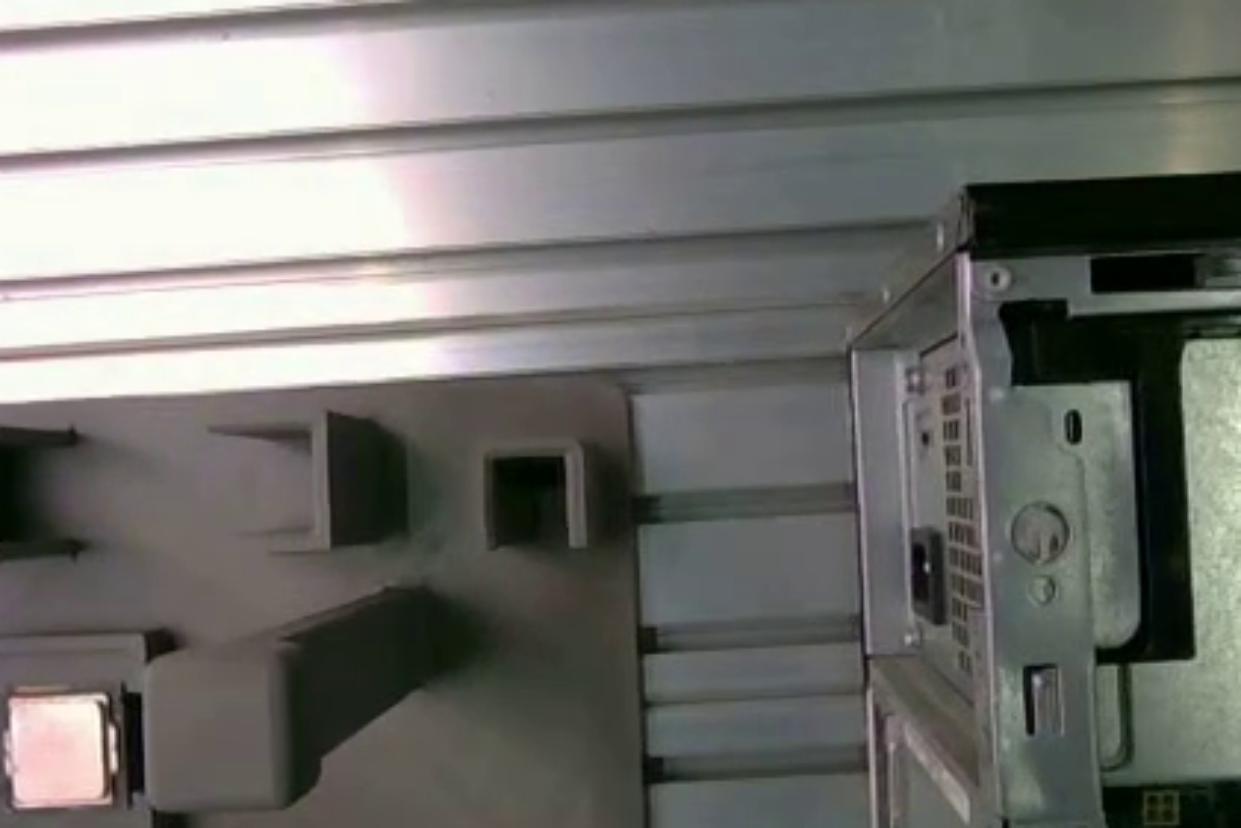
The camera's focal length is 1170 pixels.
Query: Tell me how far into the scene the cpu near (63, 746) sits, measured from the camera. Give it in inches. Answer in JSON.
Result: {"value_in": 13.4}
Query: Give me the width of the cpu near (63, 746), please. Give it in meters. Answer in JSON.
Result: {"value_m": 0.033}
